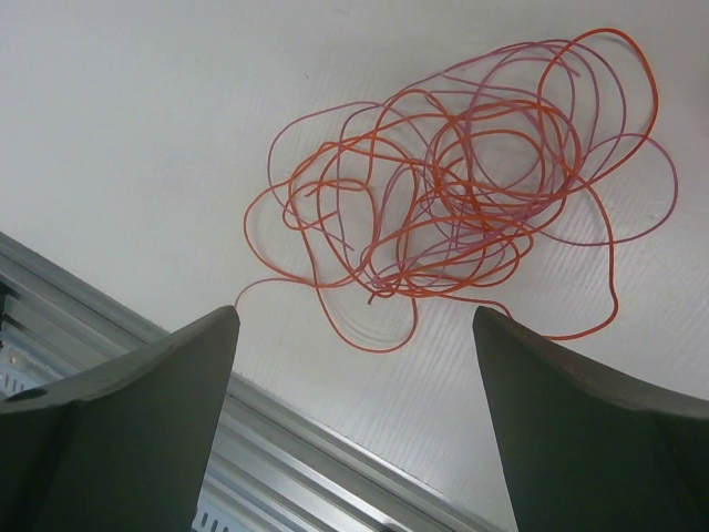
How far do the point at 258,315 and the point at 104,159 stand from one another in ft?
0.590

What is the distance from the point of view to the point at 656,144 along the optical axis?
222mm

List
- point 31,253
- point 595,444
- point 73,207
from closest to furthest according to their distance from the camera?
point 595,444, point 73,207, point 31,253

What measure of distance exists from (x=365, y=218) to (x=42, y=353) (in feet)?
1.156

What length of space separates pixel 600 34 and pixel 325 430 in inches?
11.95

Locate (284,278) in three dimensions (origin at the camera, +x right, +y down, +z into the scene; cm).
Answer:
(-5.1, 0.5, 31.0)

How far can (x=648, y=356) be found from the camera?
24.3cm

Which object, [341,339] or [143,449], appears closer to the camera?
[143,449]

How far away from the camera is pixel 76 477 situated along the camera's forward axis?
0.217ft

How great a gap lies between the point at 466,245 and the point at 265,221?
0.140 metres

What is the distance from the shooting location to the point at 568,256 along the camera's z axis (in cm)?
24.7

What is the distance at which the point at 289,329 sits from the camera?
318 mm

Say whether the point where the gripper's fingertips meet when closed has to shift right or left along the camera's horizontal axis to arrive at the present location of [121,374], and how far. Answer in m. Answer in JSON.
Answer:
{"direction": "left", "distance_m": 0.046}

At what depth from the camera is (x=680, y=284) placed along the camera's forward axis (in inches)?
9.11

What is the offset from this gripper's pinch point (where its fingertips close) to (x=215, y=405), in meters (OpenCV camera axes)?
(-0.040, 0.022, -0.021)

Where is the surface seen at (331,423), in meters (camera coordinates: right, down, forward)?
(-0.018, 0.113, 0.321)

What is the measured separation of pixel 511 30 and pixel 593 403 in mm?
228

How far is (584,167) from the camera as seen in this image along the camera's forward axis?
237 millimetres

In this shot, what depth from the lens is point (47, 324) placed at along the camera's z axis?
1.326 feet

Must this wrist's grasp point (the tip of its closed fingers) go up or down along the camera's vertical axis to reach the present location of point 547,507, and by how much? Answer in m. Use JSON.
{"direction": "down", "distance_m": 0.034}

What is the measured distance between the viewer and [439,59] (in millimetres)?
251

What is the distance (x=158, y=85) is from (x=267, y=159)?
0.104m

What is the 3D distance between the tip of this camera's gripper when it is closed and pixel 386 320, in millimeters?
144

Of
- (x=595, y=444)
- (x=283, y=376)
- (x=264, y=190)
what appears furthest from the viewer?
(x=283, y=376)

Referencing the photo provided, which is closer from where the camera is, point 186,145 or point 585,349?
point 585,349

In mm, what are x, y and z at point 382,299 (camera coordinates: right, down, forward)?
(18, 19, 289)
